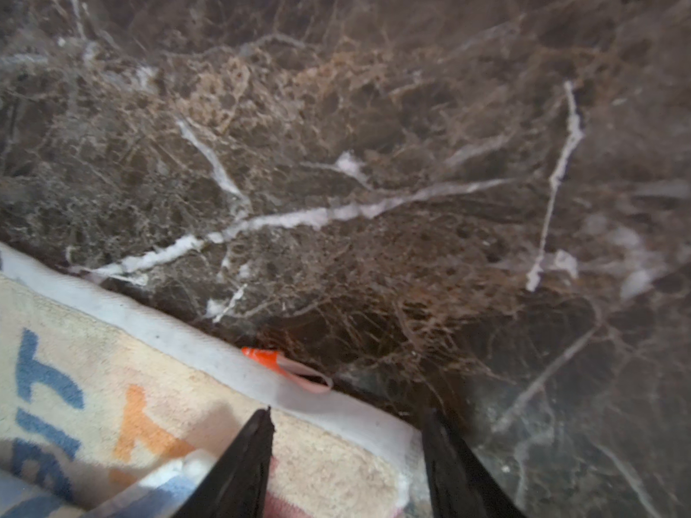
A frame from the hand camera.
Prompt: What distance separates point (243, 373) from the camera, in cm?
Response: approximately 10.8 centimetres

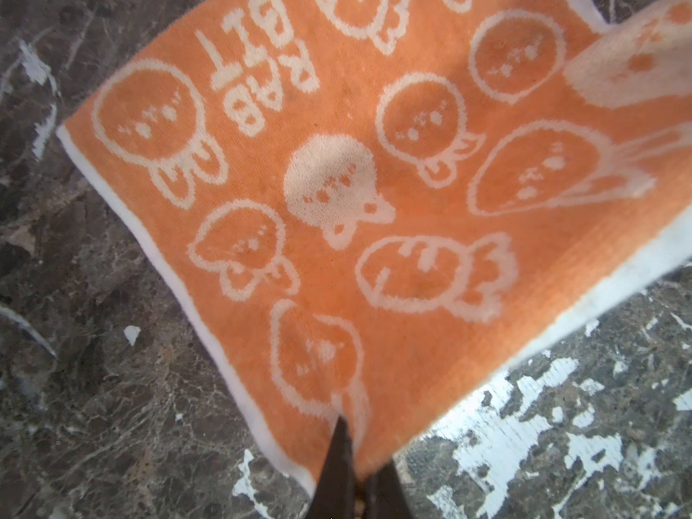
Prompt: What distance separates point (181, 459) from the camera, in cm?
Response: approximately 17.3 centimetres

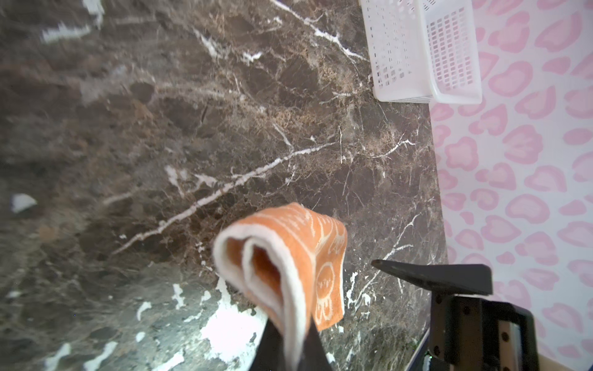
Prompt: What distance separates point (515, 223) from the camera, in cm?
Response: approximately 53.8 centimetres

